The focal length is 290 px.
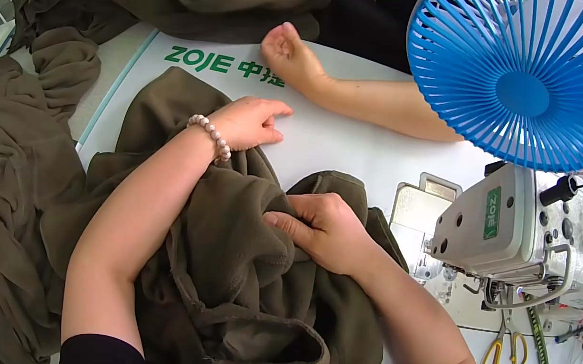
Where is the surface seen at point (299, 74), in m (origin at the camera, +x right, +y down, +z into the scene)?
(0.012, -0.147, 0.384)

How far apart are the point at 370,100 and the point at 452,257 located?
0.787ft

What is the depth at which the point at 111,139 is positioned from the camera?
1.357 ft

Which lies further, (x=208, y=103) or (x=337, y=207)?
(x=208, y=103)

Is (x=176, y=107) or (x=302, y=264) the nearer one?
(x=302, y=264)

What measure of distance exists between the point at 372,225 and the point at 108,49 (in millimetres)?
570

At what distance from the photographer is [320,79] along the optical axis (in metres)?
0.386

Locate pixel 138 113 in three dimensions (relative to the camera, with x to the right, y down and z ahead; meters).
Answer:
(-0.207, -0.092, 0.352)

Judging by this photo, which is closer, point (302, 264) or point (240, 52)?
point (302, 264)

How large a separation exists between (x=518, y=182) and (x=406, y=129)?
0.831 feet

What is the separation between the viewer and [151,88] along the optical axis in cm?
36.7

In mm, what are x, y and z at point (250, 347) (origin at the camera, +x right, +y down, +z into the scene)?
(-29, 123, 191)

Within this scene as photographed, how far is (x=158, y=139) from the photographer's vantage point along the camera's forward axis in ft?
1.196

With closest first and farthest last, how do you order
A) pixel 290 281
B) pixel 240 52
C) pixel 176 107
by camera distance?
pixel 290 281 < pixel 176 107 < pixel 240 52

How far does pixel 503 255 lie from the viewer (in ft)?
0.564

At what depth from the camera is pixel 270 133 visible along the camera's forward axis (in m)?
0.376

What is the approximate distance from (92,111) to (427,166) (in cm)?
55.5

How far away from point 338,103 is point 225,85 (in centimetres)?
17.8

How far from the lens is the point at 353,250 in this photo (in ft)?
0.876

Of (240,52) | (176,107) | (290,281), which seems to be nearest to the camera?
(290,281)

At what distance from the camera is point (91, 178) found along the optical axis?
34.8cm

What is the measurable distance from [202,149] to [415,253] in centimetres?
30.2

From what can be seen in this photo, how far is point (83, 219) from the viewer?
0.908 feet
